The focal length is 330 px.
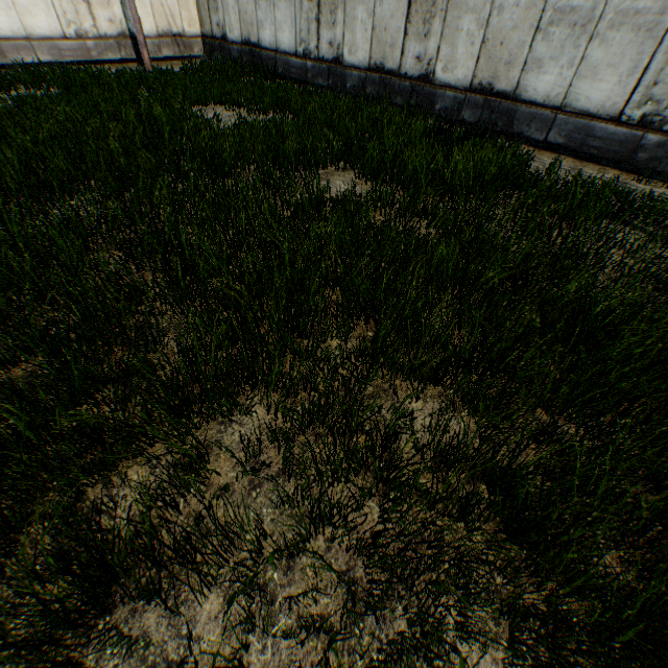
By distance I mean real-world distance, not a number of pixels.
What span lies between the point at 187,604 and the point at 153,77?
15.1 meters

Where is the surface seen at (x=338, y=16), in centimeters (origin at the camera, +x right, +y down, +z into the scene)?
(15, -1024, 1077)

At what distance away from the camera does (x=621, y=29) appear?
22.0 ft

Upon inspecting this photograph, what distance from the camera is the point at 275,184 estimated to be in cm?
552

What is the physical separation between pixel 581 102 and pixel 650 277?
6.12 metres

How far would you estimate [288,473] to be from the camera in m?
2.35

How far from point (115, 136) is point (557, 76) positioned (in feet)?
32.1

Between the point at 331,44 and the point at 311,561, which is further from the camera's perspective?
the point at 331,44

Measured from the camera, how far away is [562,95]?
781 cm

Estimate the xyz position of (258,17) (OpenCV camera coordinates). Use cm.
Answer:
(-297, -1243, 1311)

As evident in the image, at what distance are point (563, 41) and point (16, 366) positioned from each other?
11.3 metres

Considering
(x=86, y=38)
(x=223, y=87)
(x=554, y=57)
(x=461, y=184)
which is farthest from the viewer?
(x=86, y=38)

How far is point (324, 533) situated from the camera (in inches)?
84.5

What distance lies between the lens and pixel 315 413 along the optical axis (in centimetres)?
261

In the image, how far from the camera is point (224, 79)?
11.8m

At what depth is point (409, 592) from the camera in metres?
2.01

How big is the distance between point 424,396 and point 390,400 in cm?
32

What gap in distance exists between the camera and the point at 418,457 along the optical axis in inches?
103

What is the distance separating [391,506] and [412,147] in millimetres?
6899

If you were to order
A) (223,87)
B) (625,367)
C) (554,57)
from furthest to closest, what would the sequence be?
(223,87)
(554,57)
(625,367)

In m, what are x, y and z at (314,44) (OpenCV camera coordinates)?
(-0.69, -10.30, 11.88)

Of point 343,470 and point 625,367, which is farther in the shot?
point 625,367

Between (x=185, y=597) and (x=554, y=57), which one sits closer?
(x=185, y=597)
